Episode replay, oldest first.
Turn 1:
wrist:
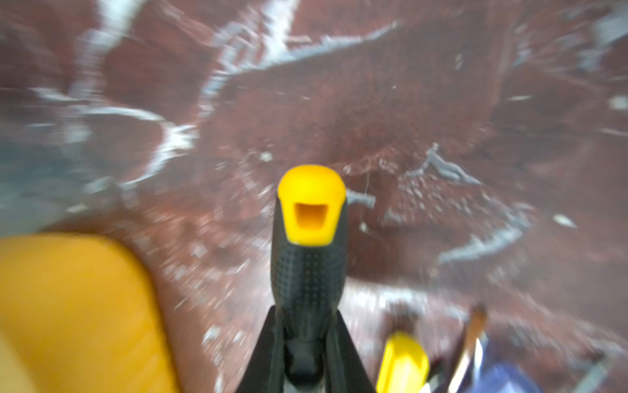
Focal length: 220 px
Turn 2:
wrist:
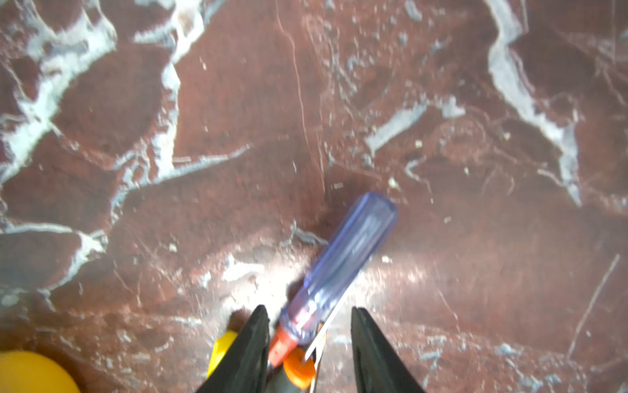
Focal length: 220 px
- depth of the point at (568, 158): 11 cm
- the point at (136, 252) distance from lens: 13 cm
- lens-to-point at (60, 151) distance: 13 cm
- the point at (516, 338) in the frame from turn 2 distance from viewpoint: 13 cm
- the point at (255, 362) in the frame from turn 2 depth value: 7 cm
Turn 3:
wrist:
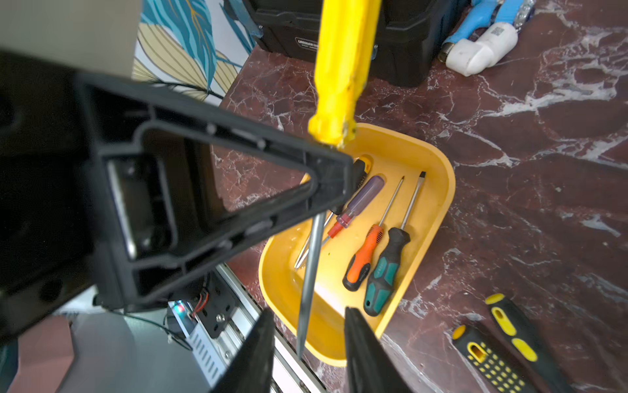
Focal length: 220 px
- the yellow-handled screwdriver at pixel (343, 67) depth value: 7 cm
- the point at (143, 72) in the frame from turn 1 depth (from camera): 11 cm
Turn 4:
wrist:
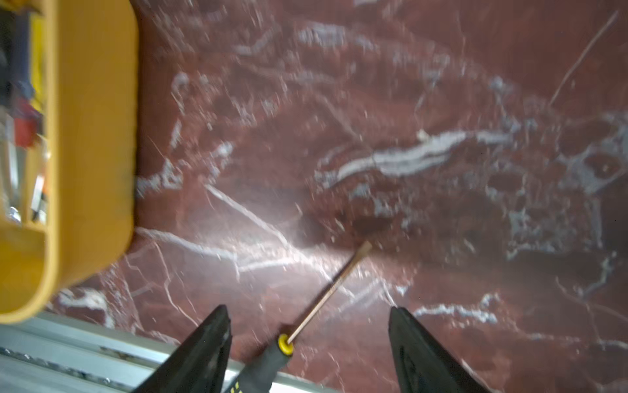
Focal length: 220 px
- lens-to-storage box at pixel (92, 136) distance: 14 cm
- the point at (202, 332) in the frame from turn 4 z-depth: 8 cm
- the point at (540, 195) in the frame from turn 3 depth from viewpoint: 24 cm
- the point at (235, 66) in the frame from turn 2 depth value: 11 cm
